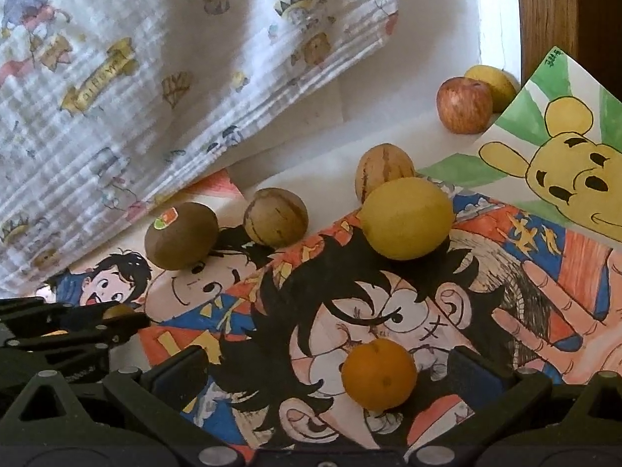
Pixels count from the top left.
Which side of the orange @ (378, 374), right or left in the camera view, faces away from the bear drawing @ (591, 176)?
left
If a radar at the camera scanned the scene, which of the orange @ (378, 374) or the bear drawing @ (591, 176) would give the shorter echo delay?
the orange
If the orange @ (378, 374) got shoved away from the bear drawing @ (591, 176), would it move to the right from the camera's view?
no
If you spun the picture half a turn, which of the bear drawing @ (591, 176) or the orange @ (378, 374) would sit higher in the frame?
the orange
